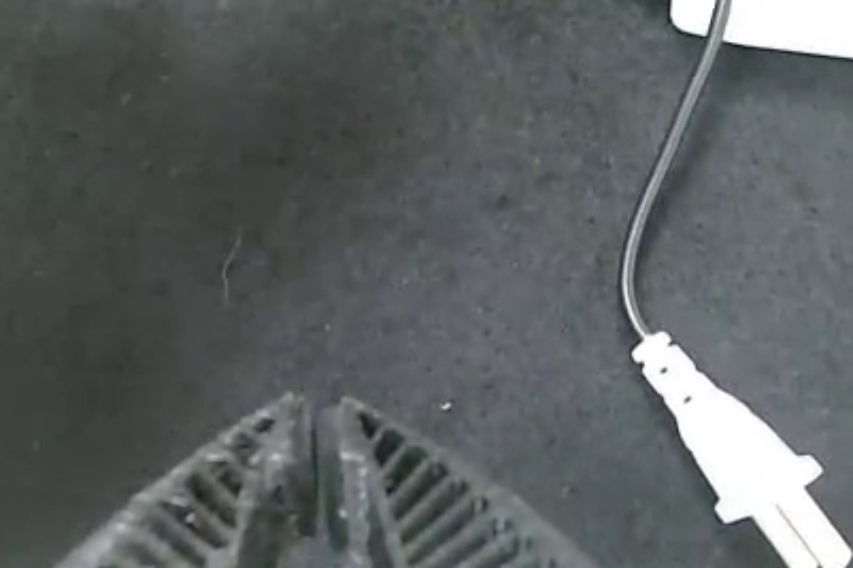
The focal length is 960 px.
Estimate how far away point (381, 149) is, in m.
0.20
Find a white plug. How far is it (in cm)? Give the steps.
Location: (760, 479)
Edges: (714, 489), (767, 425)
Apparent size = √((767 - 714)² + (489 - 425)²) = 83 px
Real size ≈ 1.6 cm
Depth = focal length · real size / apparent size = 960 · 1.6 / 83 = 18.5 cm
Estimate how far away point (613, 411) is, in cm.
19.5
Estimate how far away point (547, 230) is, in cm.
20.2
